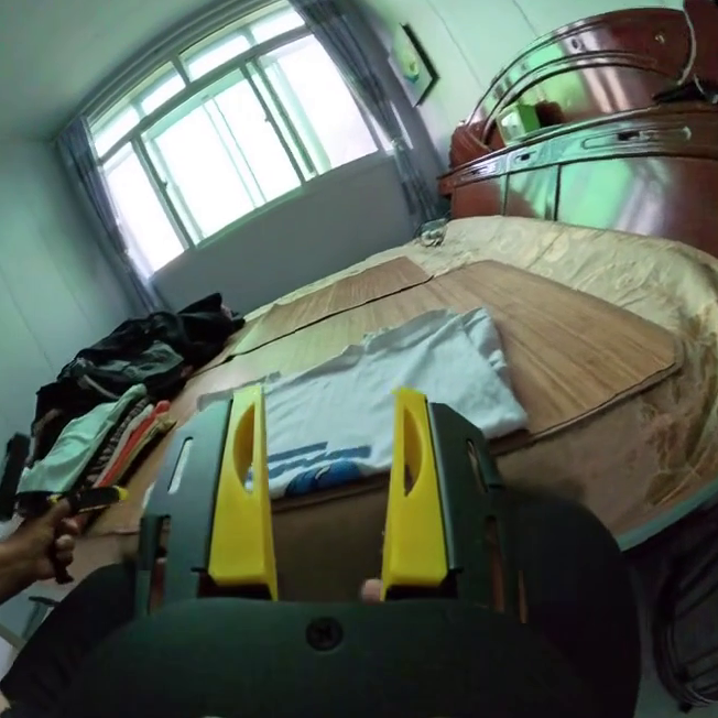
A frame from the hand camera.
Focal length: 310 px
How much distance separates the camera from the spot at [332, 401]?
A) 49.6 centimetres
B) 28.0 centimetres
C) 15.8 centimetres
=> A
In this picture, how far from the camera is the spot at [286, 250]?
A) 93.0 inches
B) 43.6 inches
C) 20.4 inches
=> A
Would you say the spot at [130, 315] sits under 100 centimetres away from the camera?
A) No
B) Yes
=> A
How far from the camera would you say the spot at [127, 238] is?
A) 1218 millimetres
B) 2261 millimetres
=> B
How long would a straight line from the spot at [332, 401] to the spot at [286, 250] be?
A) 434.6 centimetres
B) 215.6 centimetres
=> B
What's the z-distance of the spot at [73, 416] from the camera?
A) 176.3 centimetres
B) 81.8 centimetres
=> B
